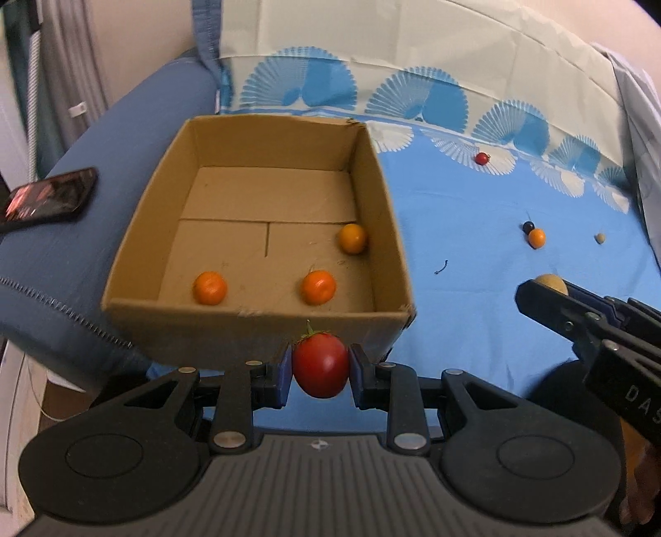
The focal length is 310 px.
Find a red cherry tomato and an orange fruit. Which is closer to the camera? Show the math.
Red cherry tomato: pixel (320, 360), depth ~ 13.0 cm
Orange fruit: pixel (210, 288), depth ~ 32.6 cm
Compare the depths: 13.0 < 32.6
Closer to the camera: red cherry tomato
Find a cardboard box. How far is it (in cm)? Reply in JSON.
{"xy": [246, 198], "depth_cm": 45.6}
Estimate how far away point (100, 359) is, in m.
0.244
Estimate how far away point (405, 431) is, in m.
0.061
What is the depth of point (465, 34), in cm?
49.9
